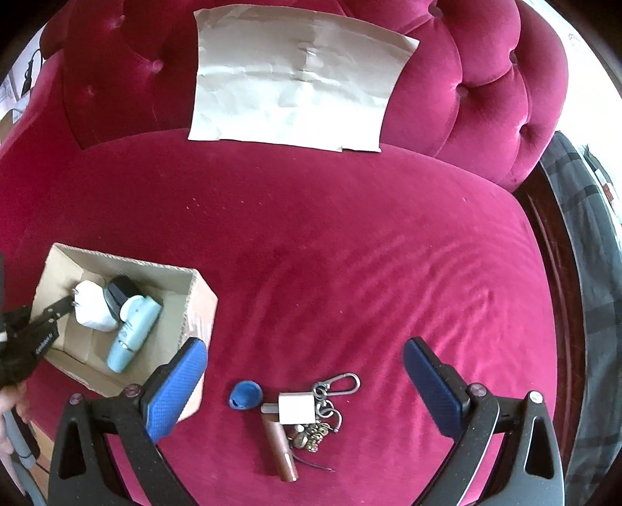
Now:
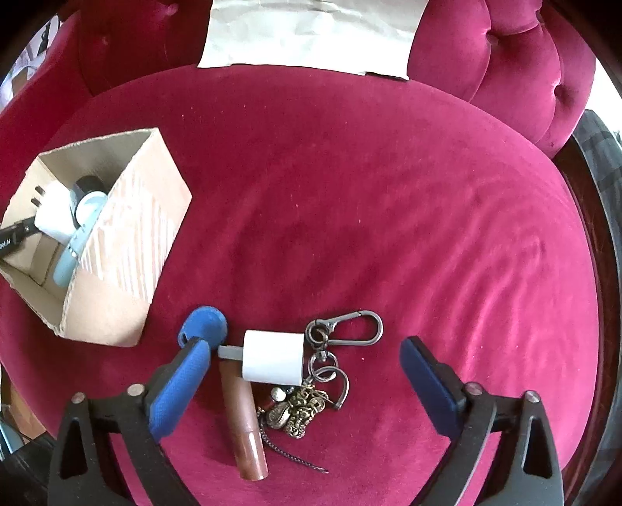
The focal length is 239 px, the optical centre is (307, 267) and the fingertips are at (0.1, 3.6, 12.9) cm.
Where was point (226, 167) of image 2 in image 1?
[239, 269]
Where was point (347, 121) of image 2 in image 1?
[329, 218]
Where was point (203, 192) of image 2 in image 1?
[225, 293]
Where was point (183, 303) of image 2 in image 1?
[226, 379]
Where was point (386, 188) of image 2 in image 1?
[360, 280]
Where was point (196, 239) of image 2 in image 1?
[227, 333]
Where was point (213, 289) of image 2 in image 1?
[247, 368]
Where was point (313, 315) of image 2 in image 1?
[315, 379]
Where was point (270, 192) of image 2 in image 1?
[276, 292]
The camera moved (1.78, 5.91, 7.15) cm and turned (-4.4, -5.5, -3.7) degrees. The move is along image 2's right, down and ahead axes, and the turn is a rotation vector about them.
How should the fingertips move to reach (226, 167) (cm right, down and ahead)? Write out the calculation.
In image 1: (239, 269)
Lens distortion: too large to triangulate
Depth ≈ 16.7 cm
Right of the camera ≈ -6.2 cm
Down from the camera ≈ -7.8 cm
From the fingertips = (right, down, depth) - fingertips = (-6.2, -7.8, 16.7) - (0.1, 3.6, 12.9) = (-6.3, -11.4, 3.8) cm
Would the fingertips close on that exact spot? no
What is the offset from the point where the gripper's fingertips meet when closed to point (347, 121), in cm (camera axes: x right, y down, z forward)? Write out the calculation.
In image 1: (329, 218)
Lens distortion: too large to triangulate
Depth ≈ 18.8 cm
Right of the camera ≈ 3.7 cm
Down from the camera ≈ -13.4 cm
From the fingertips = (right, down, depth) - fingertips = (3.7, -13.4, 18.8) - (0.1, 3.6, 12.9) = (3.6, -17.0, 5.9) cm
Would the fingertips close on that exact spot? no
